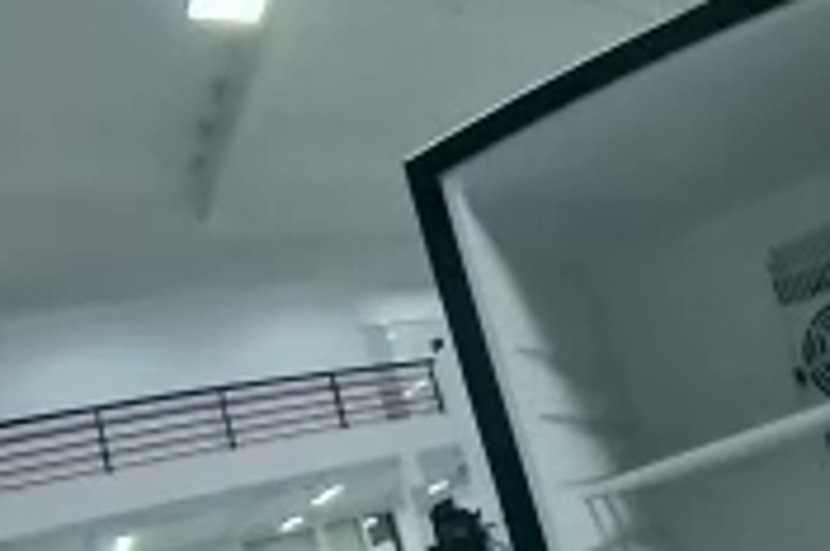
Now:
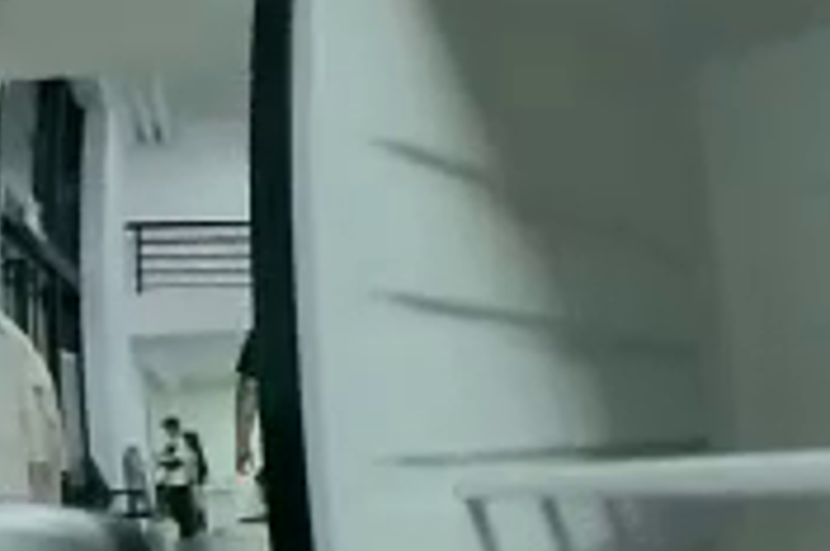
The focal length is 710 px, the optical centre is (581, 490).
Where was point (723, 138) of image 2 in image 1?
[616, 305]
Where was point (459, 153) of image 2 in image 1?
[540, 349]
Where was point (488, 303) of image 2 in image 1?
[565, 415]
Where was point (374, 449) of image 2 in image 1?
[554, 480]
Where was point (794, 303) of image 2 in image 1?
[676, 388]
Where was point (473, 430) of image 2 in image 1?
[576, 470]
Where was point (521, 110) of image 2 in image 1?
[549, 322]
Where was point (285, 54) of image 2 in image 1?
[472, 317]
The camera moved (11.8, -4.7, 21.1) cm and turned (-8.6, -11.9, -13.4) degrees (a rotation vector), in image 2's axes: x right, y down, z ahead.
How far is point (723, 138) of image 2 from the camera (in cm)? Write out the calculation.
Same point in image 1: (616, 305)
Lens distortion: too large to triangulate
Estimated depth ≈ 29.6 cm
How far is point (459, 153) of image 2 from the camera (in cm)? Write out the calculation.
Same point in image 1: (540, 349)
Lens distortion: too large to triangulate
Estimated depth ≈ 17.7 cm
